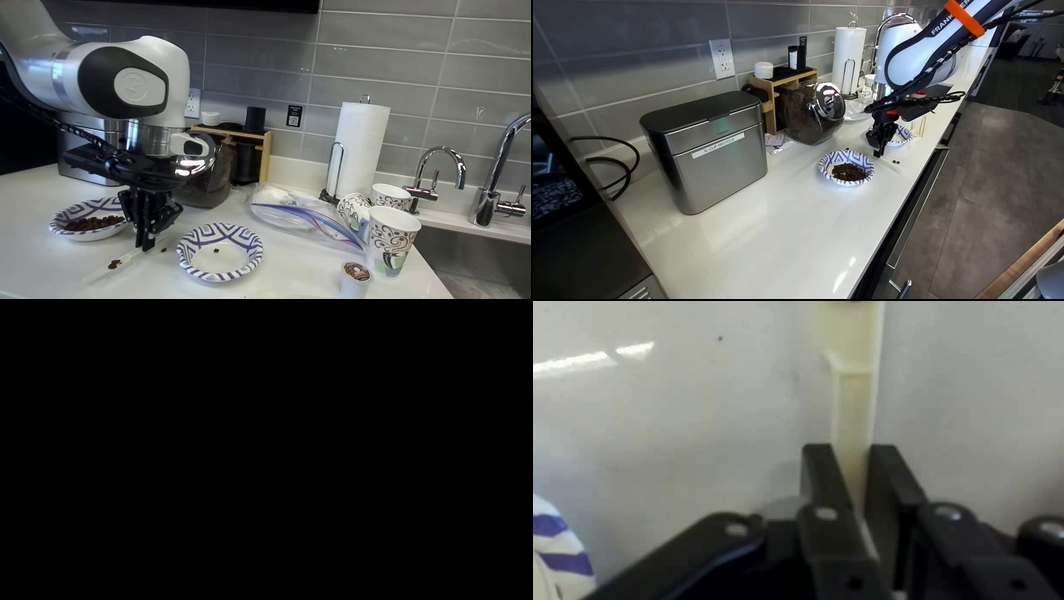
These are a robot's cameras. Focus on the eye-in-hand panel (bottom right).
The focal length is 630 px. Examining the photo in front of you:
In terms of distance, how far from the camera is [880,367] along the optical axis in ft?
0.59

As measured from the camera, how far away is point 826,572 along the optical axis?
0.334ft

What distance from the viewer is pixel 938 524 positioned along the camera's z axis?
128mm

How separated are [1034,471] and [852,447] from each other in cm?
5.7

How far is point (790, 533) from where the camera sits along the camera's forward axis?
0.428 ft

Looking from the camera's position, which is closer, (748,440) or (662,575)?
(662,575)

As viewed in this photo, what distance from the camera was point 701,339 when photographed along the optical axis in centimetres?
17.0

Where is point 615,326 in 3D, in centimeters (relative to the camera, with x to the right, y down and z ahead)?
(-5.0, -3.4, 16.6)

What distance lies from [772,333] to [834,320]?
0.057 ft

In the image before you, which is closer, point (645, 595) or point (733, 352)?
point (645, 595)

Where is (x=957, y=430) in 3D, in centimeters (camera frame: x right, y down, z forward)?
(4.5, -0.6, 18.8)

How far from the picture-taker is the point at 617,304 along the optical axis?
0.539 ft

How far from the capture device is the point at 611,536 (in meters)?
0.18

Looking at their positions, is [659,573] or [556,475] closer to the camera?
[659,573]

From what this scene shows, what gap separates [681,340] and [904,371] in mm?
63

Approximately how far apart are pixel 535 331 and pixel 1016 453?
0.465 feet

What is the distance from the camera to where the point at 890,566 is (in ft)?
0.48

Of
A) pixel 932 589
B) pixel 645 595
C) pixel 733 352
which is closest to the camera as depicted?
pixel 645 595

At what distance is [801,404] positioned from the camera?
17.9 centimetres

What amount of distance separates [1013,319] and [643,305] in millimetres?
101

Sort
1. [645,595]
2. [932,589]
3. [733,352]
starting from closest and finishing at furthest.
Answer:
[645,595], [932,589], [733,352]

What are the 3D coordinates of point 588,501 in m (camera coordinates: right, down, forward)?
(-0.062, 0.015, 0.181)
